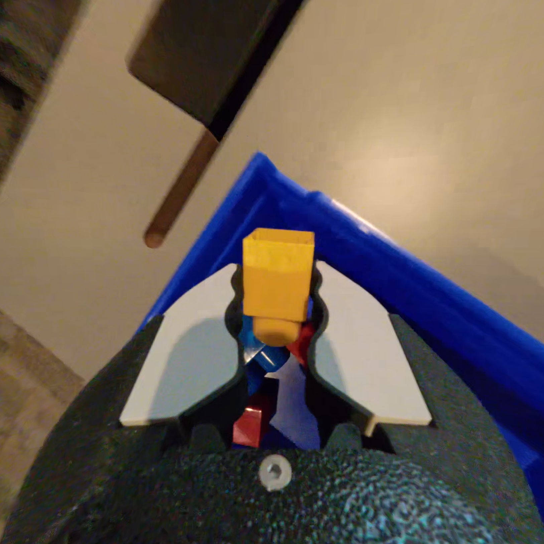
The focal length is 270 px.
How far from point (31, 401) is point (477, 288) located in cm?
176.3

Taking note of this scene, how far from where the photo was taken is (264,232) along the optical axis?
0.140 metres

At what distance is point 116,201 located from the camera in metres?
0.263

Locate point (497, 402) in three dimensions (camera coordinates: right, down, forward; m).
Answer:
(0.174, 0.102, 0.196)

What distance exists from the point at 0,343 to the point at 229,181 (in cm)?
168.1

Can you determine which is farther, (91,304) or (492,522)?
(91,304)

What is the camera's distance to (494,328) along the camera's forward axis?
0.115m

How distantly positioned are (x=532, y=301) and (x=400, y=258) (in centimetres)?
16.2

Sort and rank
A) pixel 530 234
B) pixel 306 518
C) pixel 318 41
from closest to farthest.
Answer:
pixel 306 518 < pixel 530 234 < pixel 318 41

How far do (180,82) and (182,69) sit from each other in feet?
0.035

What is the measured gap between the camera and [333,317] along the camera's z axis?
92 mm

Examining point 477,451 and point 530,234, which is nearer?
point 477,451

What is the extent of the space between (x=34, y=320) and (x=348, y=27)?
15.44 inches

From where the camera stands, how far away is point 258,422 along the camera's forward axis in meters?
0.197

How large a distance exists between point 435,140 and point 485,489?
23.2 centimetres

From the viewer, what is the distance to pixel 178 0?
0.819ft

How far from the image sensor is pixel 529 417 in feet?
0.632

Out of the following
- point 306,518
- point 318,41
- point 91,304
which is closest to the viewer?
point 306,518

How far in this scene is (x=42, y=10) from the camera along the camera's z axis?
1229 mm

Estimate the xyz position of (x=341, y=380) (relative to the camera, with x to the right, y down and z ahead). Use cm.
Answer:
(1.9, 3.0, 7.0)

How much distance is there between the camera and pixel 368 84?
0.220m

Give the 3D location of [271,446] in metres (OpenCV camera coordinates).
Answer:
(-0.001, 0.156, 0.227)

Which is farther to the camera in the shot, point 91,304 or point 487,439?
point 91,304
